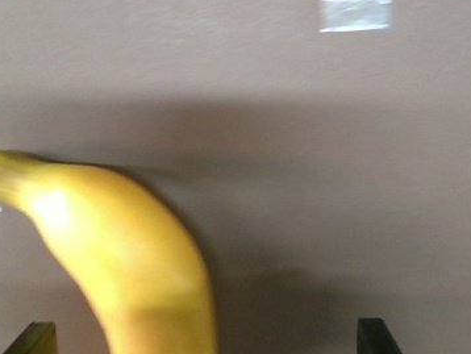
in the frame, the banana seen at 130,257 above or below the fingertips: Above.
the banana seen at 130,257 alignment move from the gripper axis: 3 cm to the left, 2 cm up.
